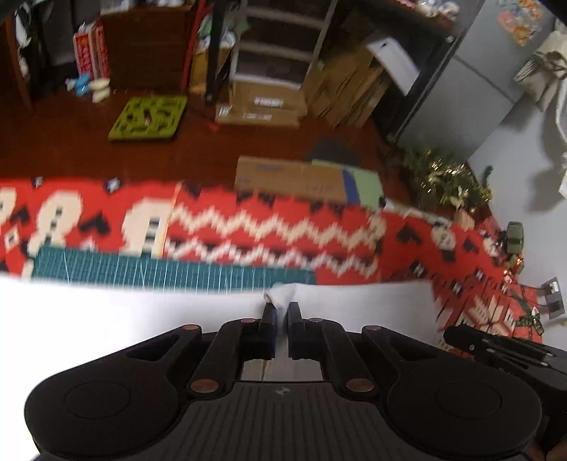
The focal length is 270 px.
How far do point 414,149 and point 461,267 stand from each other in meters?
1.129

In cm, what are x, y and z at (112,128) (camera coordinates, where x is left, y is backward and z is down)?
(70.8, -83.9, -49.4)

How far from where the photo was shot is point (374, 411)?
0.161 ft

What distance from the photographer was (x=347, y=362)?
0.231 ft

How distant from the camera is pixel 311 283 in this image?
0.247m

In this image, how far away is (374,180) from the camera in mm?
1051

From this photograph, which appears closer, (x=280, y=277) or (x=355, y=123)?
(x=280, y=277)

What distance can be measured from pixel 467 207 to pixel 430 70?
72.5cm

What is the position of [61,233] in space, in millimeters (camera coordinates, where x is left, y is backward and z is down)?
(239, -208, -15)

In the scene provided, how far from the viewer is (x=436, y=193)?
42.95 inches

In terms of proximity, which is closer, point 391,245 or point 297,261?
point 297,261

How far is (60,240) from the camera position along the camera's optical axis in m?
0.204

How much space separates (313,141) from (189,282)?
3.426 ft

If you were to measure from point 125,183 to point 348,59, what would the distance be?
3.849 ft

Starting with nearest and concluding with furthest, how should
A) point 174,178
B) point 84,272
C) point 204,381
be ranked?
point 204,381 < point 84,272 < point 174,178

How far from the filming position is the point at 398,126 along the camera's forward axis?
44.94 inches

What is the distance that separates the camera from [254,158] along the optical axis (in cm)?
97.6

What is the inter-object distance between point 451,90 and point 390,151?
46.2cm

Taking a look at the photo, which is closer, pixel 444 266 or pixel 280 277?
pixel 280 277

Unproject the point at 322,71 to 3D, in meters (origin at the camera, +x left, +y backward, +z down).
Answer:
(-0.189, -1.059, -0.854)

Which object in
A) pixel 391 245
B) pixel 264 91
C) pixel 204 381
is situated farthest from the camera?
pixel 264 91

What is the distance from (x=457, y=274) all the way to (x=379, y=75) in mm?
1058

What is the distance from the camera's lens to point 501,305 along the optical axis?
0.290 m
